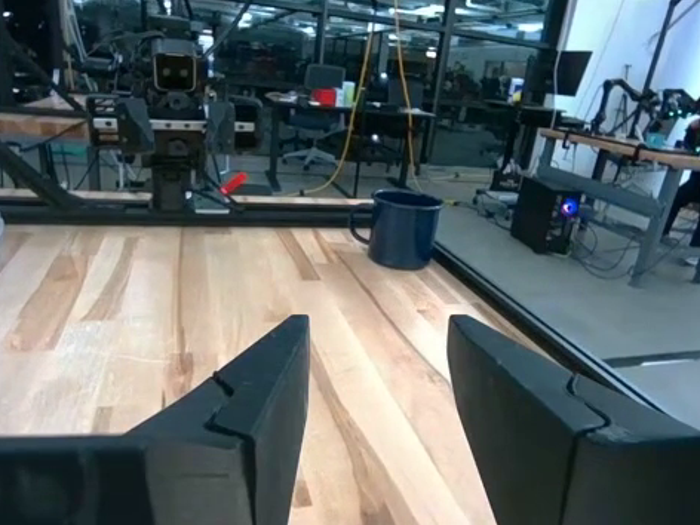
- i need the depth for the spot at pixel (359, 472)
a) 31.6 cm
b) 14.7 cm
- a)
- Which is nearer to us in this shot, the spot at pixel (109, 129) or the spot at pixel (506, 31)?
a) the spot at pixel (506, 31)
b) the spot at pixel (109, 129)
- b)
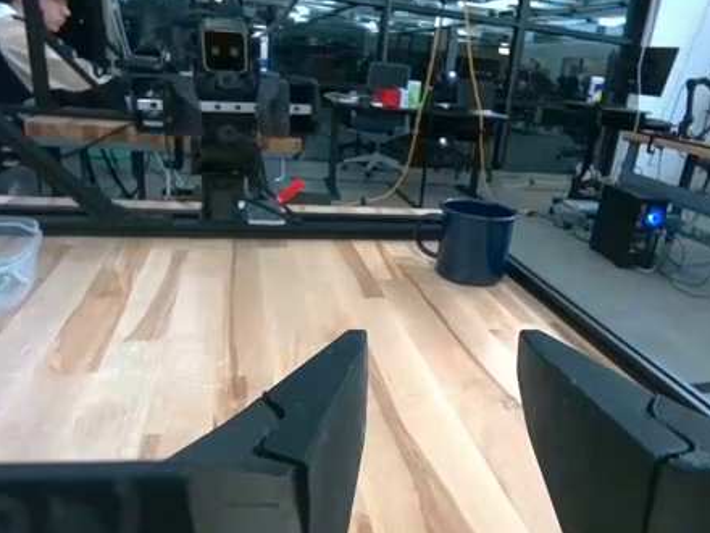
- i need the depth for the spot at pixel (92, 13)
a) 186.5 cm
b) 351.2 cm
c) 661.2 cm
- a)
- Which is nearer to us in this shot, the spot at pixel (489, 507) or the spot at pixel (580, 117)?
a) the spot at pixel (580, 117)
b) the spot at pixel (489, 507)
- b)
